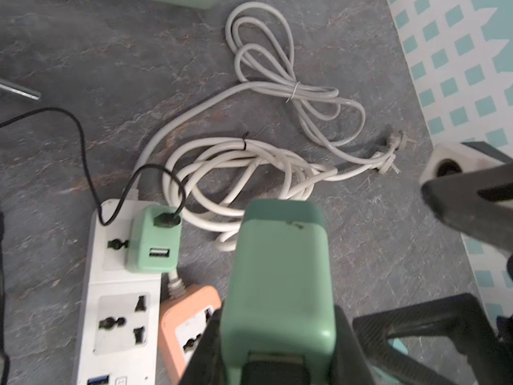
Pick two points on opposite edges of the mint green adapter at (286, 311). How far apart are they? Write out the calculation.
Actual span ≈ 2.5 cm
Edge pixels: (222, 307), (333, 314)
Span in the image = √((333 - 222)² + (314 - 307)²) = 111 px
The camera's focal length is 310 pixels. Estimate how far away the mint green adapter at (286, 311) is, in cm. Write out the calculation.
Depth = focal length · actual span / span in the image = 310 · 2.5 / 111 = 7.0 cm
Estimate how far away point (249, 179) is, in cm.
34.7
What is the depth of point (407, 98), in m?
0.612
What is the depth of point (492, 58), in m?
0.583
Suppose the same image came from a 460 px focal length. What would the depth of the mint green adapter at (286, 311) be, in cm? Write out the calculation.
Depth = focal length · actual span / span in the image = 460 · 2.5 / 111 = 10.4 cm
